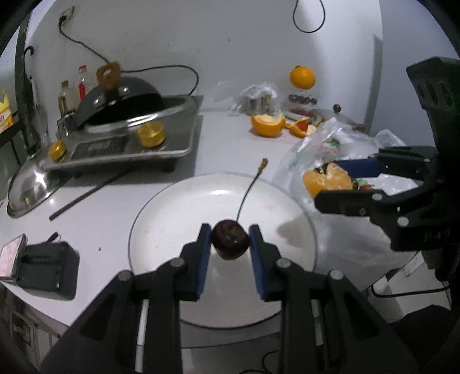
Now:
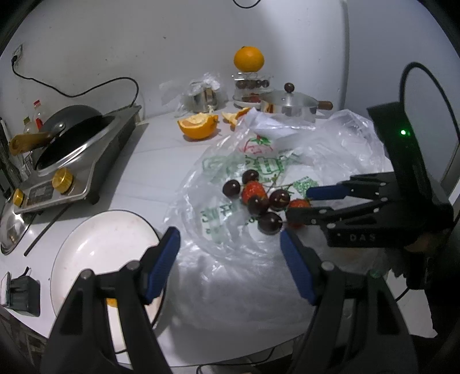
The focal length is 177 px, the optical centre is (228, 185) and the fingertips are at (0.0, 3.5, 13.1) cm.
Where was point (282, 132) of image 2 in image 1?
[347, 139]
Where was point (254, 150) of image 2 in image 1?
[326, 150]
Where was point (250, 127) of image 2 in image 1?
[332, 131]
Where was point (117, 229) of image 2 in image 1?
[222, 193]
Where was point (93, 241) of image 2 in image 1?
[188, 204]
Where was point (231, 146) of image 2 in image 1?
[315, 143]
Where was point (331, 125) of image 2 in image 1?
[377, 140]
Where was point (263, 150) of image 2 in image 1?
[331, 151]
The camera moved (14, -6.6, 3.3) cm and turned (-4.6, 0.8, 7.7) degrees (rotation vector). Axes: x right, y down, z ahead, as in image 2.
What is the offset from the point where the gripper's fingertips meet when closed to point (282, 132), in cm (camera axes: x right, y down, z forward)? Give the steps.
In image 1: (347, 139)
Lens distortion: too large to triangulate
Depth by eye: about 25.9 cm
Right of the camera: about 8.4 cm
Down from the camera: about -8.4 cm
Offset = (right, down, depth) - fingertips = (8.4, -8.4, 25.9) - (0.0, 3.5, 13.1) = (8.4, -11.9, 12.8) cm
Between the fingers? no
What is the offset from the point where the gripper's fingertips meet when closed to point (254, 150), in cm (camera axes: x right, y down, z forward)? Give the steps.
In image 1: (326, 150)
Lens distortion: too large to triangulate
Depth by eye: about 28.1 cm
Right of the camera: about 4.3 cm
Down from the camera: about -5.8 cm
Offset = (right, down, depth) - fingertips = (4.3, -5.8, 28.1) - (0.0, 3.5, 13.1) = (4.3, -9.3, 15.0) cm
Between the fingers? no
